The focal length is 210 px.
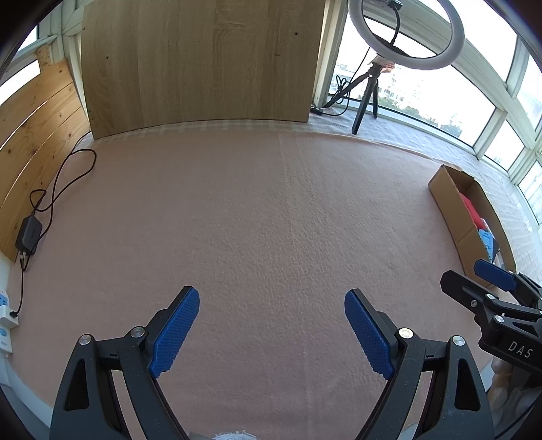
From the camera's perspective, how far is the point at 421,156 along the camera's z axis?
457mm

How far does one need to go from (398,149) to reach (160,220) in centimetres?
56.3

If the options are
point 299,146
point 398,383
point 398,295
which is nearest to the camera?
point 398,383

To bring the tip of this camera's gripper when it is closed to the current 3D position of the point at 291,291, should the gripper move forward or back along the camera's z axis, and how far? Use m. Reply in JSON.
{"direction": "forward", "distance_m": 0.101}

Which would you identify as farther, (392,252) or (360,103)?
(360,103)

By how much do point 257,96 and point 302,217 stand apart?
309 mm

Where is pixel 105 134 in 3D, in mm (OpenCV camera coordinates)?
(-453, -264, 392)

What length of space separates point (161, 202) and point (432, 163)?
2.216ft

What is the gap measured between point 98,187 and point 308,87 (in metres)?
0.49

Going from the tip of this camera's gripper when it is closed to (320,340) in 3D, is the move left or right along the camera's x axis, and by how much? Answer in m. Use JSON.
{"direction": "right", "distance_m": 0.055}

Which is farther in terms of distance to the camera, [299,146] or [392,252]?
[299,146]

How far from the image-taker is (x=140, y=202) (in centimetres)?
28.5

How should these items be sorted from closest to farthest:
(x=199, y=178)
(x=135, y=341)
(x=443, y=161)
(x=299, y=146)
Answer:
1. (x=135, y=341)
2. (x=199, y=178)
3. (x=299, y=146)
4. (x=443, y=161)

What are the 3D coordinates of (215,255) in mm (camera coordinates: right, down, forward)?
(-67, 30, 248)

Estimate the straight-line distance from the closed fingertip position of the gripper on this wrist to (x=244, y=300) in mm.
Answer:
106

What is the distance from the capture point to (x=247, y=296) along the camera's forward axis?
225 millimetres

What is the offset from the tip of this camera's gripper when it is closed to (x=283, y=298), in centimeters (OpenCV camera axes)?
(1.5, 4.2, 9.7)

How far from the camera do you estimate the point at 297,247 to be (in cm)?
26.4

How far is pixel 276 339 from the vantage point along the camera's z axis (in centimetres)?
20.1

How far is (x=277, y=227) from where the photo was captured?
27.7cm

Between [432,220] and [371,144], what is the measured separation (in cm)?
23.2

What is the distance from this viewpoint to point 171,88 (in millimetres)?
352

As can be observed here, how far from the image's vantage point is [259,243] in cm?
26.3

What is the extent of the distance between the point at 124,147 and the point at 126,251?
11.60 inches

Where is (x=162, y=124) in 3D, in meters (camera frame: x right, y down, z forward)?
(-0.264, -0.261, 0.416)

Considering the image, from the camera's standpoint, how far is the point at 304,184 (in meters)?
0.33

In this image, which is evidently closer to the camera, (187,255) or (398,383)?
(398,383)
